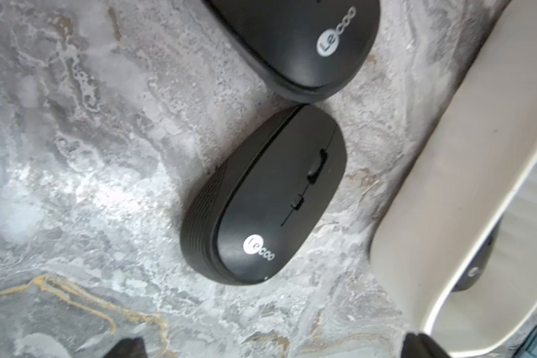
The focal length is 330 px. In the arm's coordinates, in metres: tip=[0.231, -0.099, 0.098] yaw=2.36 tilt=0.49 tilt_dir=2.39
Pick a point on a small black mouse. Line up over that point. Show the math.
Small black mouse: pixel (257, 207)
Spot straight below the gripper: (204, 222)
Gap right in the picture ≈ 0.023 m
Gap up in the picture ≈ 0.004 m
Picture right, in the arm's axes = (cos(yaw), sin(yaw)) = (cos(2.36), sin(2.36)) = (-0.710, 0.704)
Picture up, in the arm's axes = (-sin(yaw), cos(yaw)) = (-0.704, -0.710)
Move = gap right · picture right + gap up · picture up = 0.023 · (-0.710, 0.704) + 0.004 · (-0.704, -0.710) = (-0.019, 0.013) m
Target = tip + move = (0.231, -0.099) + (-0.019, 0.013) = (0.212, -0.086) m
Distance to move = √((-0.019)² + 0.013²) = 0.023 m
Lined up before moving (within 0.02 m)? 0.023 ≥ 0.02, so no
